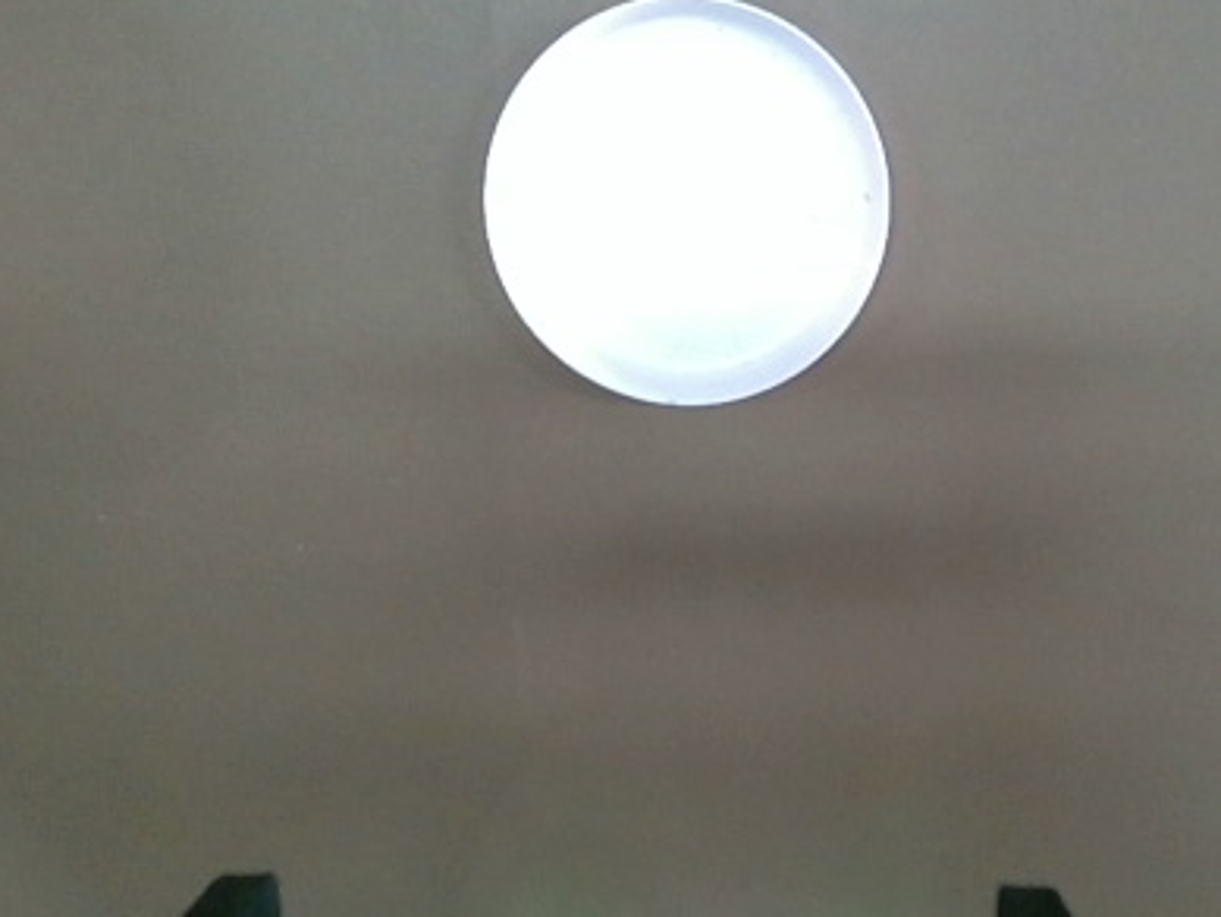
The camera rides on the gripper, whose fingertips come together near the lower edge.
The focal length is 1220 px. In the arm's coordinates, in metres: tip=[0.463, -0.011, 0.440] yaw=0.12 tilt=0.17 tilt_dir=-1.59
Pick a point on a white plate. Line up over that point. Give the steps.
White plate: pixel (688, 202)
Going straight down, the gripper lands at: (718, 333)
Offset right in the picture ≈ -0.013 m
Offset up in the picture ≈ 0.062 m
Picture right, in the arm's axes = (cos(yaw), sin(yaw)) = (cos(0.12), sin(0.12)) = (0.993, 0.120)
Picture up, in the arm's axes = (-sin(yaw), cos(yaw)) = (-0.120, 0.993)
Move = offset right × picture right + offset up × picture up = -0.013 × (0.993, 0.120) + 0.062 × (-0.120, 0.993) = (-0.020, 0.060) m
New position = tip + move = (0.463, -0.011) + (-0.020, 0.060) = (0.443, 0.049) m
Distance to move = √((-0.020)² + 0.060²) = 0.063 m
Lined up already (within 0.02 m)? 0.063 ≥ 0.02, so no
